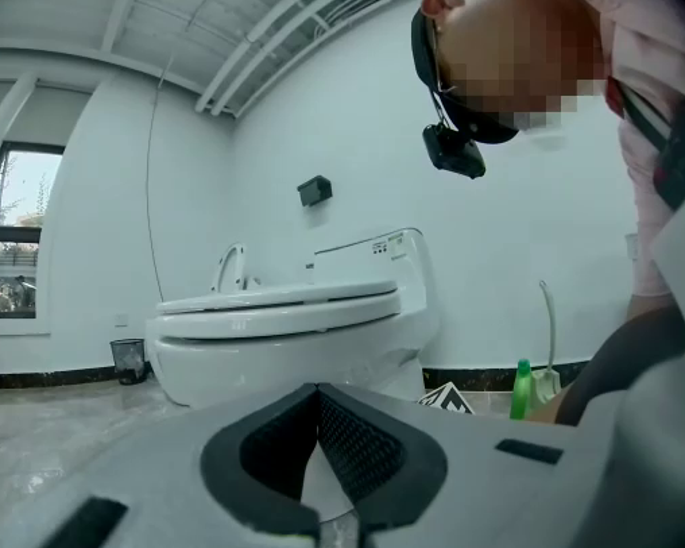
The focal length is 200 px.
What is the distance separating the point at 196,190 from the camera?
4.916 ft

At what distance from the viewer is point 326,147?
1.17 meters

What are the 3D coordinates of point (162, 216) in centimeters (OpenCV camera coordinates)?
(-141.7, -48.8, 123.1)

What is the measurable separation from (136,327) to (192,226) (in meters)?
0.94

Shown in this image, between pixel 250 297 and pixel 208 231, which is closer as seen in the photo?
pixel 250 297

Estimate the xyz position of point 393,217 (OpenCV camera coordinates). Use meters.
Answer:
(0.241, -0.264, 0.948)

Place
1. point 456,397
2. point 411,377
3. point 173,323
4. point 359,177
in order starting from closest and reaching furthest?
1. point 173,323
2. point 456,397
3. point 411,377
4. point 359,177

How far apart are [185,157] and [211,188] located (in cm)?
39.7

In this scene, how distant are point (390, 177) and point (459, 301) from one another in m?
0.65

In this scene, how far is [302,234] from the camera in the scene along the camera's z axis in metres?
1.25

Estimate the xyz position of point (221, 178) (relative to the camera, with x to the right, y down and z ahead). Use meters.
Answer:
(-1.183, -0.983, 1.732)

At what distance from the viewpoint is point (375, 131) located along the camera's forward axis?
3.274 feet

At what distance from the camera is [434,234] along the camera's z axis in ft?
2.77

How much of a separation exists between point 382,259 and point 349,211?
1.795 ft

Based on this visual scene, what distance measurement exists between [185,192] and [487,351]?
2311 mm

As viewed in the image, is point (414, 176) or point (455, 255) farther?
point (414, 176)

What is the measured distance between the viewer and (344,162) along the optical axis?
3.605ft

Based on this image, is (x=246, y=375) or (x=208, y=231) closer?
(x=246, y=375)

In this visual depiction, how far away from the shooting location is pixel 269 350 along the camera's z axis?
0.582ft

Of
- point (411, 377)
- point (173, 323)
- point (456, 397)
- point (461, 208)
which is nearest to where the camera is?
point (173, 323)

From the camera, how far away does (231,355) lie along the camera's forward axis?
6.47 inches

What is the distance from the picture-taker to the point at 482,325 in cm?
72.7

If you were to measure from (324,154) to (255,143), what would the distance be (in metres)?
0.95
